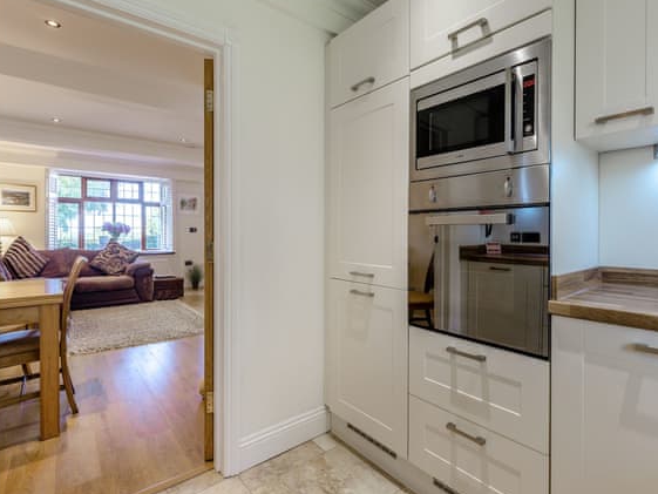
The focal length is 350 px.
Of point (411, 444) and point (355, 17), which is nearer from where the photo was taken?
point (411, 444)

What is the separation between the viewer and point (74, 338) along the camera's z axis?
409 cm

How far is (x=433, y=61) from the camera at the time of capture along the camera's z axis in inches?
58.3

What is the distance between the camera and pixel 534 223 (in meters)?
1.15

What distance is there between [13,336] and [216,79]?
2.07 m

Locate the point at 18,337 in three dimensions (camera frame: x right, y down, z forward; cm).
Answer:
(-194, 57, 227)

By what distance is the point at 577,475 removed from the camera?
1.06 meters

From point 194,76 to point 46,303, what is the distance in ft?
6.70

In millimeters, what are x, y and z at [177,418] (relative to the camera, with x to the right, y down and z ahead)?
(-985, 1123, 2319)

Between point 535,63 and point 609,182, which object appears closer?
point 535,63

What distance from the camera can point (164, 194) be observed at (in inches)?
306

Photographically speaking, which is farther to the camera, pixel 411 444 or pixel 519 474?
pixel 411 444

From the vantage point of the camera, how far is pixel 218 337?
5.82 ft

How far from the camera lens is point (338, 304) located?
201 cm

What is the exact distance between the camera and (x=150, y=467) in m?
1.83

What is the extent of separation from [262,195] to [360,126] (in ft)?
2.07

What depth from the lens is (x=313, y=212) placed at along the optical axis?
6.80 feet

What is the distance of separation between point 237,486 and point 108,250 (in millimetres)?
6002

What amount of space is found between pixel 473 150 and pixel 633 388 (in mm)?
925

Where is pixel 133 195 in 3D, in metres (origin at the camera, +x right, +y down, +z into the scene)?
(-4.06, -1.07, 7.52)

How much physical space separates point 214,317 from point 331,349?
2.28 feet

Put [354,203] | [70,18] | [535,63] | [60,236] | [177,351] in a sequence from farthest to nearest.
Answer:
1. [60,236]
2. [177,351]
3. [70,18]
4. [354,203]
5. [535,63]

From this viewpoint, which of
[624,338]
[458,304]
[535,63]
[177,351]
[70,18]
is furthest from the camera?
[177,351]
